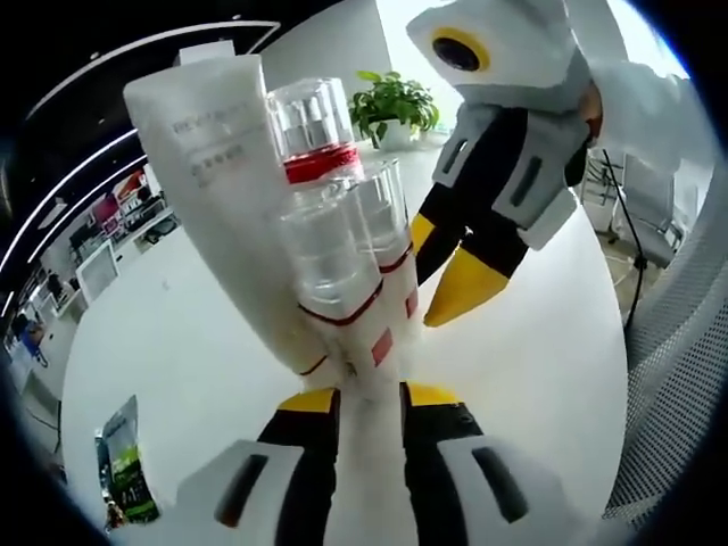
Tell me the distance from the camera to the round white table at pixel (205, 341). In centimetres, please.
19.7 cm
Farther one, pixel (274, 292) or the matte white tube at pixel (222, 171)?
pixel (274, 292)
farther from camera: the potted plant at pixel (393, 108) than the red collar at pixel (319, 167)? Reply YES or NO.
YES
